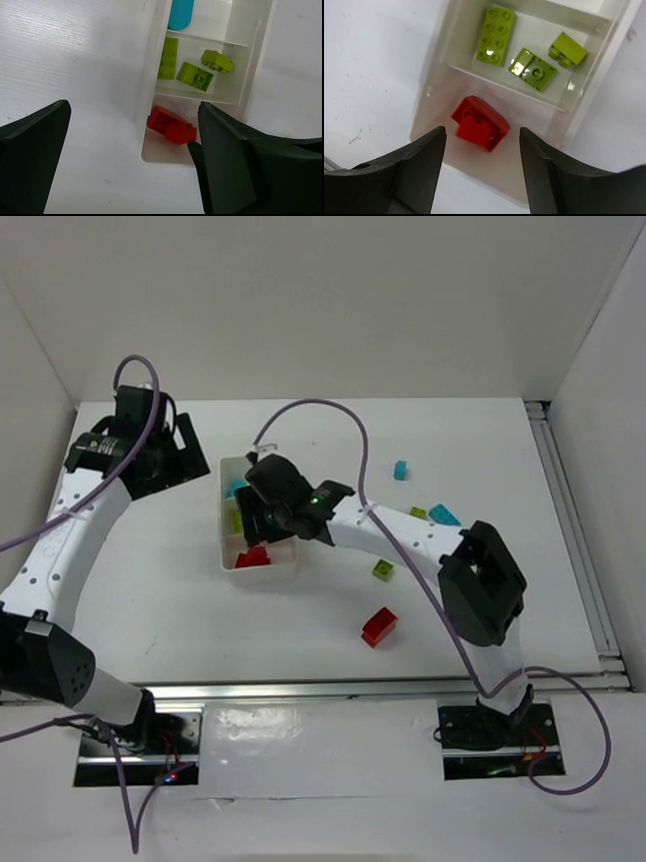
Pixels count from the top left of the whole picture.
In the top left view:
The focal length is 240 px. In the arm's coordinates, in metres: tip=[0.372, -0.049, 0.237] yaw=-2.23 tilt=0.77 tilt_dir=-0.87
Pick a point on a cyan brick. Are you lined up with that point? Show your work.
Cyan brick: at (181, 6)
Spot straight below the gripper: (108, 71)
Error right in the picture ~ 0.103 m
Error up in the picture ~ 0.096 m
Picture right, in the arm's axes = (cos(yaw), sin(yaw)) = (cos(-2.23), sin(-2.23)) = (-0.612, -0.790)
Picture up, in the arm's axes = (-sin(yaw), cos(yaw)) = (0.790, -0.612)
Move = error right * picture right + error up * picture up = 0.103 * (-0.612, -0.790) + 0.096 * (0.790, -0.612) = (0.013, -0.140) m
Target = tip + move = (0.372, -0.049) + (0.013, -0.140) = (0.385, -0.189) m
Length of the move = sqrt(0.013**2 + (-0.140)**2) = 0.141 m
Lined up (within 0.02 m)? 0.141 >= 0.02, so no
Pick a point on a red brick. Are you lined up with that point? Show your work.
Red brick: at (171, 124)
Spot straight below the gripper: (108, 71)
Error right in the picture ~ 0.087 m
Error up in the picture ~ -0.073 m
Picture right, in the arm's axes = (cos(yaw), sin(yaw)) = (cos(-2.23), sin(-2.23)) = (-0.612, -0.790)
Picture up, in the arm's axes = (-sin(yaw), cos(yaw)) = (0.790, -0.612)
Move = error right * picture right + error up * picture up = 0.087 * (-0.612, -0.790) + (-0.073) * (0.790, -0.612) = (-0.111, -0.024) m
Target = tip + move = (0.372, -0.049) + (-0.111, -0.024) = (0.261, -0.073) m
Length of the move = sqrt((-0.111)**2 + (-0.024)**2) = 0.114 m
Lined up (within 0.02 m)? 0.114 >= 0.02, so no
